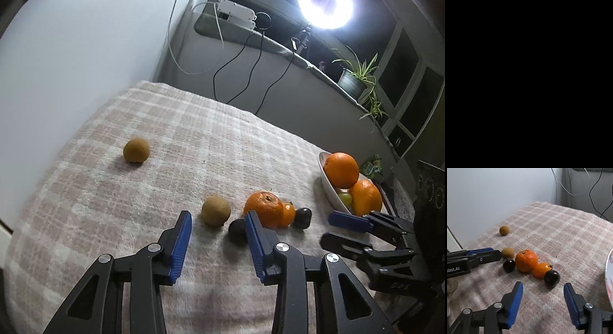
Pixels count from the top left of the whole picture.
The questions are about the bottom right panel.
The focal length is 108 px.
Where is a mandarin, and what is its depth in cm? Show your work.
Position in the image: (526, 260)
Edges: (519, 270), (532, 251)
Size in pixels = sqrt((532 - 519)^2 + (270 - 251)^2) = 23 px
Physical size ≈ 4.0 cm
Depth = focal length * physical size / size in pixels = 108 * 4.0 / 23 = 18.8 cm
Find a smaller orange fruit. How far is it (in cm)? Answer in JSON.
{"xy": [541, 270], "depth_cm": 16.8}
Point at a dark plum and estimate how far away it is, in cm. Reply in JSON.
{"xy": [552, 278], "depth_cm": 15.1}
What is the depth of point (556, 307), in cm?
13.8
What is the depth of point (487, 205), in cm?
29.9
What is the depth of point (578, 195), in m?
0.518
